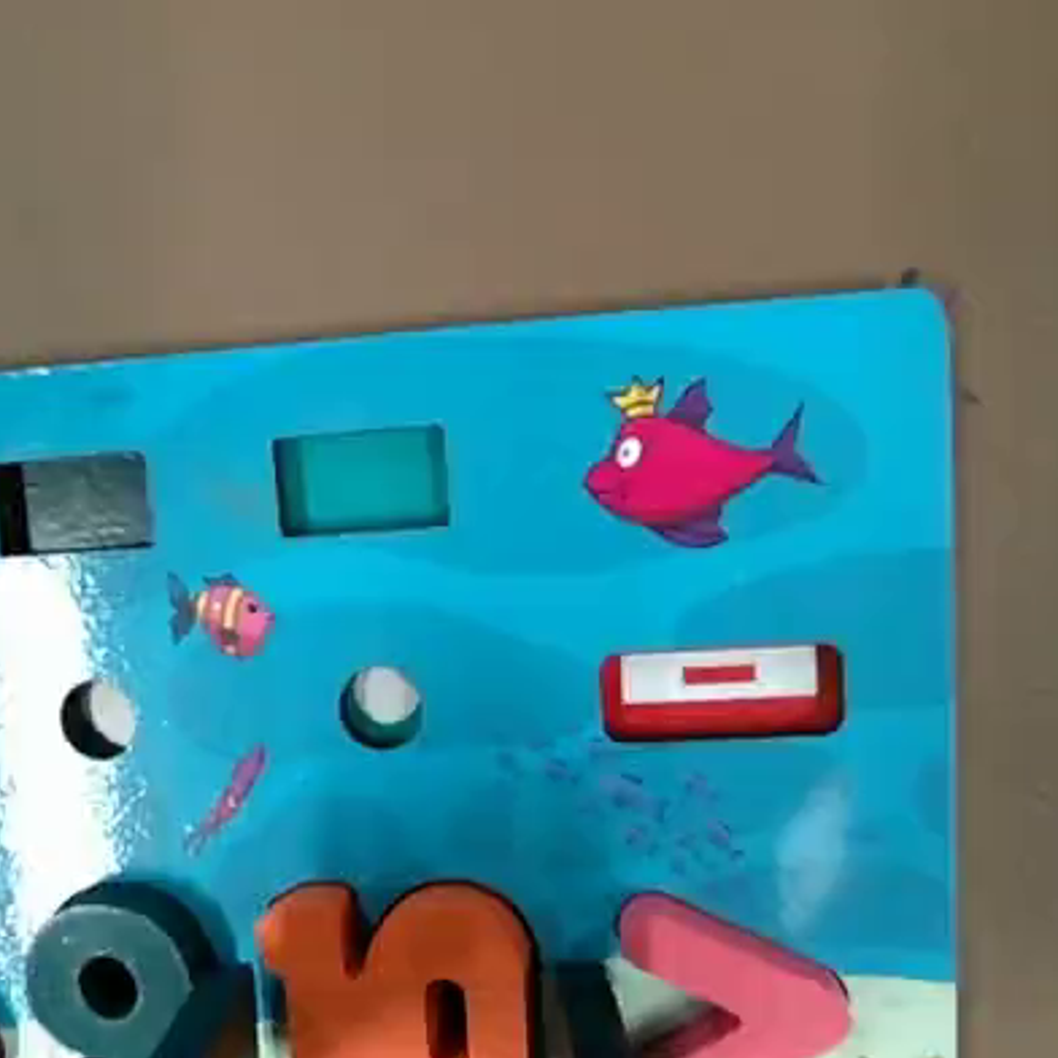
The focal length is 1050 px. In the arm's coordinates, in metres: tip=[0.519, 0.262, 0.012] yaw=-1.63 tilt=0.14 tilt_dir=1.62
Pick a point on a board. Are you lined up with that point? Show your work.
Board: pixel (551, 614)
Going straight down, the gripper lands at: (416, 1005)
Error right in the picture ≈ 0.021 m
Error up in the picture ≈ 0.058 m
Picture right, in the arm's axes = (cos(yaw), sin(yaw)) = (cos(-1.63), sin(-1.63)) = (-0.059, -0.998)
Picture up, in the arm's axes = (-sin(yaw), cos(yaw)) = (0.998, -0.059)
Move = error right × picture right + error up × picture up = 0.021 × (-0.059, -0.998) + 0.058 × (0.998, -0.059) = (0.057, -0.024) m
Goal = tip + move = (0.519, 0.262) + (0.057, -0.024) = (0.576, 0.238) m
Length of the move = √(0.057² + (-0.024)²) = 0.062 m
Lined up (within 0.02 m)? 0.062 ≥ 0.02, so no
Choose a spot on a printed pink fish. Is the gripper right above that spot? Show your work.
Printed pink fish: pixel (233, 614)
Going straight down, the gripper lands at: (416, 1005)
Error right in the picture ≈ -0.028 m
Error up in the picture ≈ 0.058 m
Picture right, in the arm's axes = (cos(yaw), sin(yaw)) = (cos(-1.63), sin(-1.63)) = (-0.059, -0.998)
Picture up, in the arm's axes = (-sin(yaw), cos(yaw)) = (0.998, -0.059)
Move = error right × picture right + error up × picture up = -0.028 × (-0.059, -0.998) + 0.058 × (0.998, -0.059) = (0.060, 0.025) m
Goal = tip + move = (0.519, 0.262) + (0.060, 0.025) = (0.579, 0.287) m
Length of the move = √(0.060² + 0.025²) = 0.065 m
Lined up (within 0.02 m)? 0.065 ≥ 0.02, so no
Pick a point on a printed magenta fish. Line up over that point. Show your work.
Printed magenta fish: pixel (670, 473)
Going straight down, the gripper lands at: (416, 1005)
Error right in the picture ≈ 0.036 m
Error up in the picture ≈ 0.078 m
Picture right, in the arm's axes = (cos(yaw), sin(yaw)) = (cos(-1.63), sin(-1.63)) = (-0.059, -0.998)
Picture up, in the arm's axes = (-sin(yaw), cos(yaw)) = (0.998, -0.059)
Move = error right × picture right + error up × picture up = 0.036 × (-0.059, -0.998) + 0.078 × (0.998, -0.059) = (0.076, -0.041) m
Goal = tip + move = (0.519, 0.262) + (0.076, -0.041) = (0.595, 0.221) m
Length of the move = √(0.076² + (-0.041)²) = 0.086 m
Lined up to begin with (within 0.02 m)? 0.086 ≥ 0.02, so no
